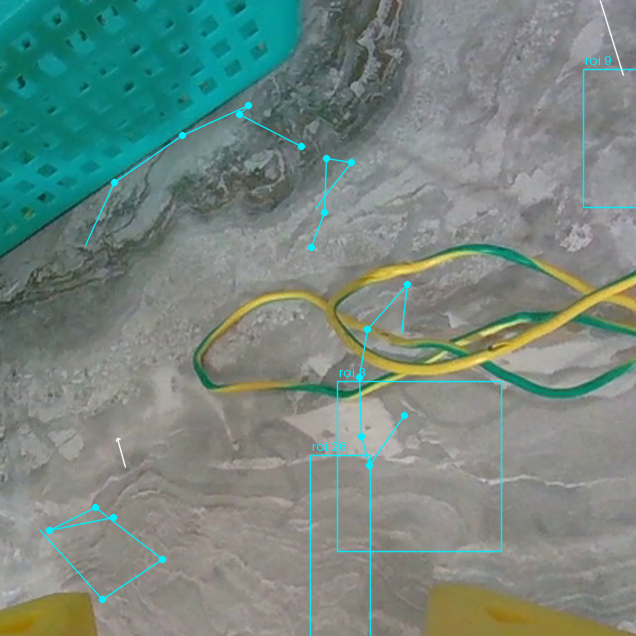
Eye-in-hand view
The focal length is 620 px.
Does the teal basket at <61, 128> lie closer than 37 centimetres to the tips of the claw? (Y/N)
Y

